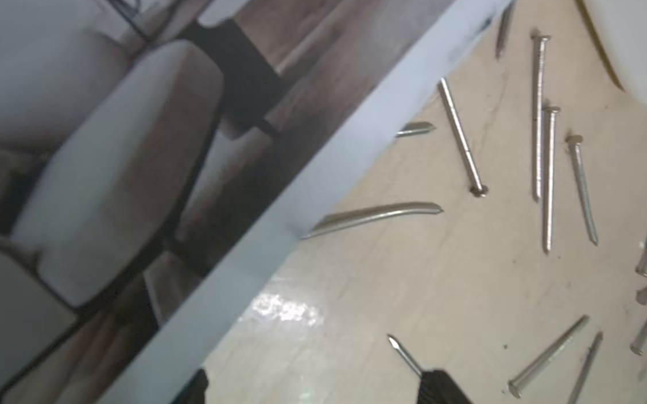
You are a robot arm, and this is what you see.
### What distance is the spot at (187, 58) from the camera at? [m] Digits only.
0.066

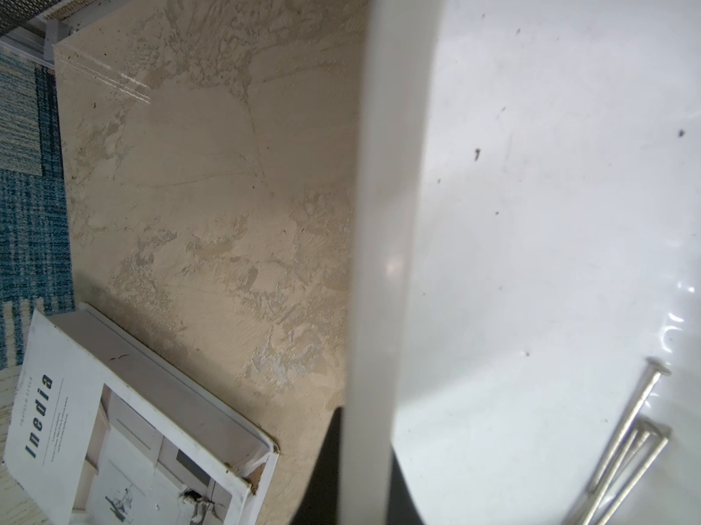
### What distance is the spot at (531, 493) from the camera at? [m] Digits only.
0.130

